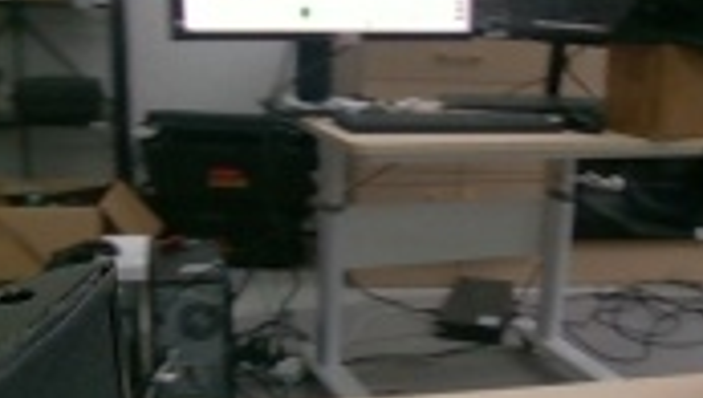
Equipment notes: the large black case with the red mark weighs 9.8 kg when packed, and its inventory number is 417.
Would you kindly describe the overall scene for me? This is a slightly blurry view of a cluttered workspace or office. A desk with a light top and grey legs stands in the middle, holding a lit screen. Around it are boxes, dark equipment and cables tangled on the floor.
What's the depth to the standing desk at pixel (x=493, y=148)? Round it. about 156 cm
What's the depth of the spot at (x=58, y=225) in this frame? Round it. about 247 cm
Of the two, the spot at (x=554, y=42) and the spot at (x=123, y=26), which is closest to the camera? the spot at (x=554, y=42)
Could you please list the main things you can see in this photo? I can see a desk, a lit screen, a keyboard, cardboard boxes, a black case, a computer tower and some loose cables.
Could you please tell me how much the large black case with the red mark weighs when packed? 9.8 kg
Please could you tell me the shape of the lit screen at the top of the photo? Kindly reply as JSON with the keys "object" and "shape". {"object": "lit screen", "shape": "rectangular"}
